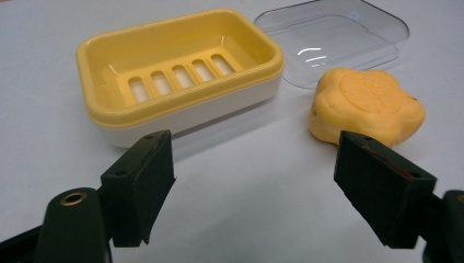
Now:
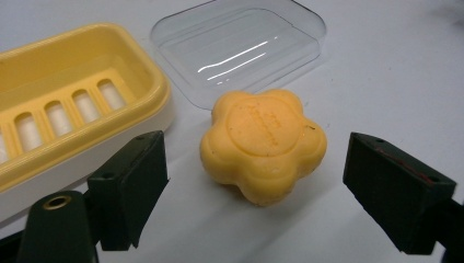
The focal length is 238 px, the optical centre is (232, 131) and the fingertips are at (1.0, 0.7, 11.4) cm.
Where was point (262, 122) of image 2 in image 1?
[369, 90]
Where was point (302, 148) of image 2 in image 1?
[406, 112]
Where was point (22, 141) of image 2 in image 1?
[155, 90]
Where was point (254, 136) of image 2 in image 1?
[365, 98]
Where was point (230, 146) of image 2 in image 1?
[345, 103]
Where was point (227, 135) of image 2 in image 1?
[341, 95]
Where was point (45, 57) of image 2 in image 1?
[180, 29]
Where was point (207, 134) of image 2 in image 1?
[322, 94]
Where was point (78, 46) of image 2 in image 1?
[203, 24]
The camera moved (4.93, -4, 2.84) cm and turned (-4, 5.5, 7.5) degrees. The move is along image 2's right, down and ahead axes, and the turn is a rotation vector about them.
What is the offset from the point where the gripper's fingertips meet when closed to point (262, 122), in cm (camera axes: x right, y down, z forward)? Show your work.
In image 1: (369, 90)
Lens distortion: small
Corrected for the turn = (369, 90) rotated by (4, -5.5, -7.5) degrees = (335, 59)
Parallax in x = 335 - 262 = 73 px
Pixels from centre = 335 - 232 = 103 px
Depth = (focal length * move right - pixels from centre * move ahead) / parallax = (238 * 4.93 - 103 * 2.84) / 73 = (1173.34 - 292.52) / 73 = 880.82 / 73 = 12.1 cm
Right of the camera = (x - centre x) * depth / focal length = (262 - 232) * 12.1 / 238 = 1.5 cm
Down from the camera = (y - centre y) * depth / focal length = (122 - 131) * 12.1 / 238 = -0.5 cm
Offset = (right, down, depth) - fingertips = (1.5, -0.5, 12.1) - (1.0, 0.7, 11.4) = (0.5, -1.2, 0.7) cm
Would the fingertips close on that exact spot? maybe
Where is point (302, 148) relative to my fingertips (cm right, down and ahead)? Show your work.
In image 1: (406, 112)
Lens distortion: small
Corrected for the turn = (406, 112) rotated by (4, -5.5, -7.5) degrees = (370, 77)
Parallax in y = 77 - 148 = -71 px
Pixels from centre = 77 - 131 = -54 px
Depth = (focal length * move down - pixels from centre * move ahead) / parallax = (238 * (-4) - (-54) * 2.84) / (-71) = (-952 - (-153.36)) / (-71) = -798.64 / (-71) = 11.2 cm
Right of the camera = (x - centre x) * depth / focal length = (302 - 232) * 11.2 / 238 = 3.3 cm
Down from the camera = (y - centre y) * depth / focal length = (148 - 131) * 11.2 / 238 = 0.8 cm
Offset = (right, down, depth) - fingertips = (3.3, 0.8, 11.2) - (1.0, 0.7, 11.4) = (2.3, 0.1, -0.2) cm
Would the fingertips close on that exact spot? maybe
